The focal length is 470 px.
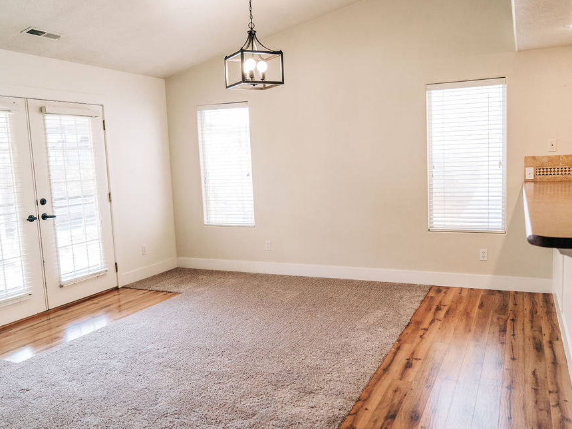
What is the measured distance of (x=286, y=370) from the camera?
9.99 feet

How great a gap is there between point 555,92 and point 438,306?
220cm

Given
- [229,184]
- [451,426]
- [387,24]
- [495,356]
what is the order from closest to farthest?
[451,426] → [495,356] → [387,24] → [229,184]

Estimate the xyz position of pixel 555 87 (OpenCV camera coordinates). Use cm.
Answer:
(242, -114, 409)

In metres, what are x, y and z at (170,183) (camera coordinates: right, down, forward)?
(-1.50, -0.40, 6.13)

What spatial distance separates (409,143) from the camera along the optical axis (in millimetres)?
4720

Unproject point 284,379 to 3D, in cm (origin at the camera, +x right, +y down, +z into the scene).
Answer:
(-1, 103, 293)

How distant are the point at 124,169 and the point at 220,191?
1.14 metres

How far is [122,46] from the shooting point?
4683 mm

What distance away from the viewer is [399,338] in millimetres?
3462

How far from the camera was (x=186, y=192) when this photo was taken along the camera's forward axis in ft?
20.0

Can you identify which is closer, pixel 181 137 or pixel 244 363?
pixel 244 363

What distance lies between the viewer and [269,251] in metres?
5.66

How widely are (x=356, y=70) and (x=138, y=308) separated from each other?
3.28 metres

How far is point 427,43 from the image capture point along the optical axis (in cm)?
455

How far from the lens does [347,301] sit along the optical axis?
173 inches

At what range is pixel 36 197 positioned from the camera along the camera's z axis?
444 centimetres

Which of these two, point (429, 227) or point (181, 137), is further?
point (181, 137)

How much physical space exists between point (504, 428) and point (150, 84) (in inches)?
204

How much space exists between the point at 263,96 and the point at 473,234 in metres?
2.79

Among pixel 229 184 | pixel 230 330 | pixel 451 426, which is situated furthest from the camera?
pixel 229 184

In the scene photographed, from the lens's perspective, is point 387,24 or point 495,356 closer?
point 495,356

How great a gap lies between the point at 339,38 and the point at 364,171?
1.44 meters
